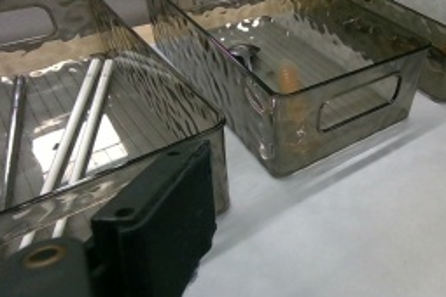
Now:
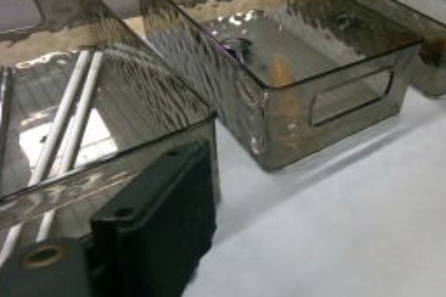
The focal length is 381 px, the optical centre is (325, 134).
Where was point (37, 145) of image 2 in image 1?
[50, 152]
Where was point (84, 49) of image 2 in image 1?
[95, 58]
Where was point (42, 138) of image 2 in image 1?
[55, 146]
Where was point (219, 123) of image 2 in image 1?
[228, 130]
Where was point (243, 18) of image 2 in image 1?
[251, 24]
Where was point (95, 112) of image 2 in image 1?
[106, 119]
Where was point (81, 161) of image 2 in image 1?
[92, 167]
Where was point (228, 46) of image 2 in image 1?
[236, 52]
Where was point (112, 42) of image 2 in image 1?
[122, 50]
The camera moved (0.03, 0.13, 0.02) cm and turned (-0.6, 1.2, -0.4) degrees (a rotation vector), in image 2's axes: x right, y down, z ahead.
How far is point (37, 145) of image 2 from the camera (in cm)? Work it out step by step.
In image 1: (50, 152)
Lens distortion: small
Corrected for the turn = (50, 152) rotated by (0.6, -1.2, 0.4) degrees = (38, 146)
Parallax in x = 38 − 37 = 1 px, too small to triangulate
Depth by eye ≈ 27.7 cm
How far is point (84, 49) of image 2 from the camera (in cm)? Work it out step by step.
In image 1: (95, 58)
Lens distortion: small
Corrected for the turn = (95, 58) rotated by (0.6, -1.2, 0.4) degrees = (84, 51)
Parallax in y = 51 − 49 = 2 px, too small to triangulate
Depth by eye ≈ 37.7 cm
